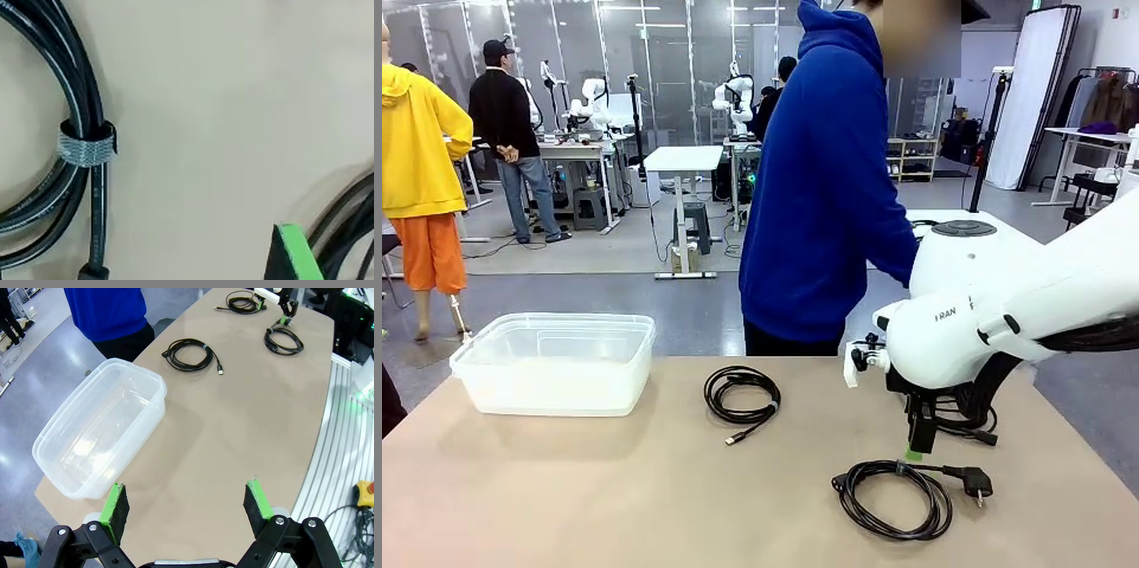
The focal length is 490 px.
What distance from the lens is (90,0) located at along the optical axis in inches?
6.89

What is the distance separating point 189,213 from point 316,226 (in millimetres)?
76

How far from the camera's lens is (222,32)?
19.5 cm

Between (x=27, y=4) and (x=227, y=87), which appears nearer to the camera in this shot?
(x=27, y=4)

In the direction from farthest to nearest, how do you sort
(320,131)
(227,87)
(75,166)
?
(320,131) > (227,87) > (75,166)

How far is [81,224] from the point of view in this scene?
21.8cm

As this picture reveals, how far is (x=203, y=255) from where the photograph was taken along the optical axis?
0.801 ft

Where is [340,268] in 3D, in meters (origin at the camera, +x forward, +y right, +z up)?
(0.266, 0.090, -0.074)

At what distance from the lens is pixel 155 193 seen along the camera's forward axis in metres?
0.22

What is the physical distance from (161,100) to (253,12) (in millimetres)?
53

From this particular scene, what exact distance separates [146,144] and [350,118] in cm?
10.1

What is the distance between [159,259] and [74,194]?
6.4 cm

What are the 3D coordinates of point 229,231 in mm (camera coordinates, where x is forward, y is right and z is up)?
(241, 22, -46)

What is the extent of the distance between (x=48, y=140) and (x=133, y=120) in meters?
0.04

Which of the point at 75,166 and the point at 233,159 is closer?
the point at 75,166

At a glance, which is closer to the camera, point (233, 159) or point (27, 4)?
point (27, 4)

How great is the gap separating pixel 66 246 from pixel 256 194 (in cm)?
9.5

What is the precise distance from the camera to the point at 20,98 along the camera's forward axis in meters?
0.18

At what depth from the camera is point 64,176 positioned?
0.617 ft

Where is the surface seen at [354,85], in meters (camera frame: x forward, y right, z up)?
(0.223, 0.081, 0.025)

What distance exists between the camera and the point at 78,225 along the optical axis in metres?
0.22

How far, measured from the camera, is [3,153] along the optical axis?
0.633 feet

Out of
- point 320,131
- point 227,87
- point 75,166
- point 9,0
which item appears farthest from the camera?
point 320,131
